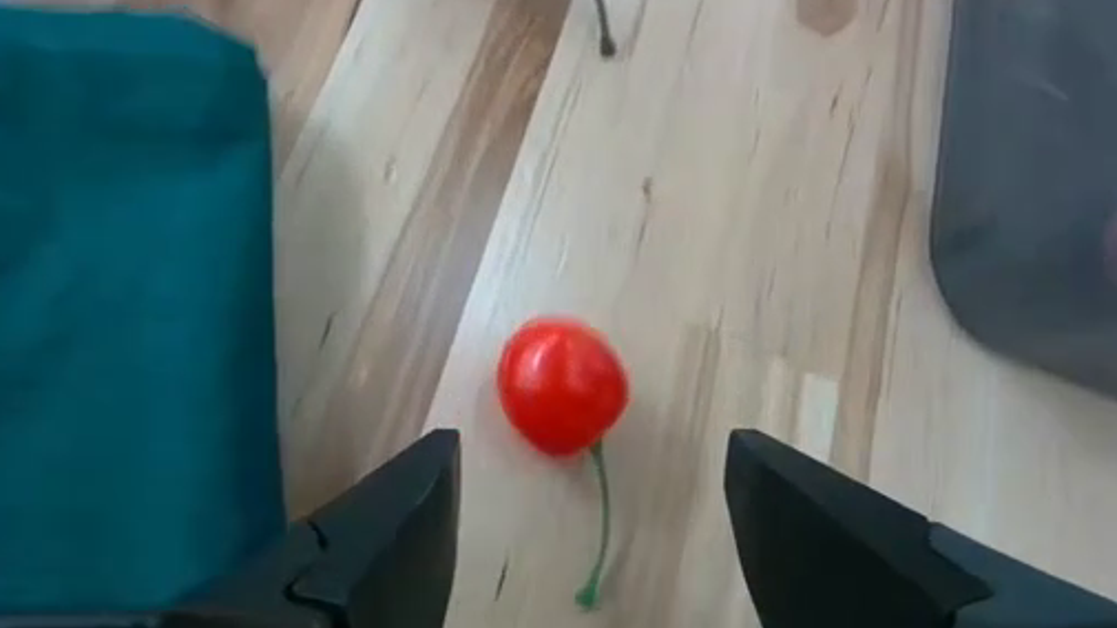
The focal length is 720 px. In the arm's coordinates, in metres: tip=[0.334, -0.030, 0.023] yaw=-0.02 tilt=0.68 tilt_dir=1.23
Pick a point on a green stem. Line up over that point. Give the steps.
Green stem: pixel (602, 527)
Spot straight below the gripper: (549, 489)
Error right in the image ≈ 0.011 m
Error up in the image ≈ -0.008 m
Image right, in the arm's axes = (cos(yaw), sin(yaw)) = (cos(-0.02), sin(-0.02)) = (1.000, -0.020)
Image up, in the arm's axes = (-sin(yaw), cos(yaw)) = (0.020, 1.000)
Move = error right × image right + error up × image up = 0.011 × (1.000, -0.020) + (-0.008) × (0.020, 1.000) = (0.011, -0.008) m
New position = tip + move = (0.334, -0.030) + (0.011, -0.008) = (0.345, -0.038) m
Length of the move = √(0.011² + (-0.008)²) = 0.014 m
Already lined up (within 0.02 m)? 0.014 < 0.02, so yes
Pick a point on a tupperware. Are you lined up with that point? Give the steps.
Tupperware: pixel (1091, 140)
Spot straight below the gripper: (549, 489)
Error right in the image ≈ 0.160 m
Error up in the image ≈ 0.100 m
Image right, in the arm's axes = (cos(yaw), sin(yaw)) = (cos(-0.02), sin(-0.02)) = (1.000, -0.020)
Image up, in the arm's axes = (-sin(yaw), cos(yaw)) = (0.020, 1.000)
Move = error right × image right + error up × image up = 0.160 × (1.000, -0.020) + 0.100 × (0.020, 1.000) = (0.162, 0.097) m
New position = tip + move = (0.334, -0.030) + (0.162, 0.097) = (0.496, 0.067) m
Length of the move = √(0.162² + 0.097²) = 0.189 m
Lined up (within 0.02 m)? 0.189 ≥ 0.02, so no
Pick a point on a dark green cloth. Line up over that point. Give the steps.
Dark green cloth: pixel (32, 295)
Spot straight below the gripper: (549, 489)
Error right in the image ≈ -0.091 m
Error up in the image ≈ 0.028 m
Image right, in the arm's axes = (cos(yaw), sin(yaw)) = (cos(-0.02), sin(-0.02)) = (1.000, -0.020)
Image up, in the arm's axes = (-sin(yaw), cos(yaw)) = (0.020, 1.000)
Move = error right × image right + error up × image up = -0.091 × (1.000, -0.020) + 0.028 × (0.020, 1.000) = (-0.090, 0.030) m
New position = tip + move = (0.334, -0.030) + (-0.090, 0.030) = (0.244, 0.000) m
Length of the move = √((-0.090)² + 0.030²) = 0.095 m
Already lined up (within 0.02 m)? 0.095 ≥ 0.02, so no
